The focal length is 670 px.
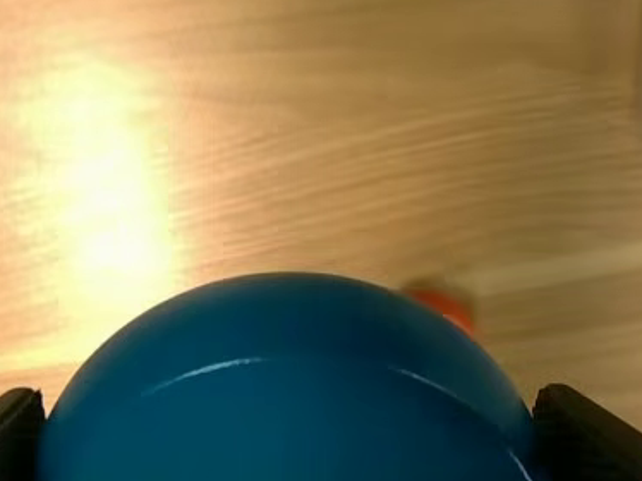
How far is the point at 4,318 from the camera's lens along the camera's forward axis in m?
0.28

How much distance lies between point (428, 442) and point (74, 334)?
0.24 m

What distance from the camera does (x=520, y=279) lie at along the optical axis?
29.7 cm

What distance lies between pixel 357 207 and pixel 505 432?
0.20 meters

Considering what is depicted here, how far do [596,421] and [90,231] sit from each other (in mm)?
227

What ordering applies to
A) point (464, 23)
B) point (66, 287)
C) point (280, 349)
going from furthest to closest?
point (66, 287), point (464, 23), point (280, 349)

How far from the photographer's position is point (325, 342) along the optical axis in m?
0.07

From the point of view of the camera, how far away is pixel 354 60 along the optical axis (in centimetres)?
25.1

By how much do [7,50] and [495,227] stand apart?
0.20m

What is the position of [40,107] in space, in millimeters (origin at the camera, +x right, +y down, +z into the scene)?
(-106, -50, 244)

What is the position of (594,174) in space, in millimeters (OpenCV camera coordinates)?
(112, -28, 281)

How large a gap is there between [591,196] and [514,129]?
0.153ft

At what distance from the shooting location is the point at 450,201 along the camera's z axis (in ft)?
0.92

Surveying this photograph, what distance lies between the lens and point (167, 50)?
0.792ft

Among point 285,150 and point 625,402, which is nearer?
point 285,150

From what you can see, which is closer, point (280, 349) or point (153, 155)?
point (280, 349)

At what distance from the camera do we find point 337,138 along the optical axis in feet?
0.86

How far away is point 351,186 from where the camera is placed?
0.27 m

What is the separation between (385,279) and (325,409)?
0.22 m

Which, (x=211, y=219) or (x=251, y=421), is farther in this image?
(x=211, y=219)

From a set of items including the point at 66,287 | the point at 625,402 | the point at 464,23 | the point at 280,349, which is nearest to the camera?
the point at 280,349

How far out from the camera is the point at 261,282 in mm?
84

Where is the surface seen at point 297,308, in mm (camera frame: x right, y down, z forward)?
(-3, 8, 78)
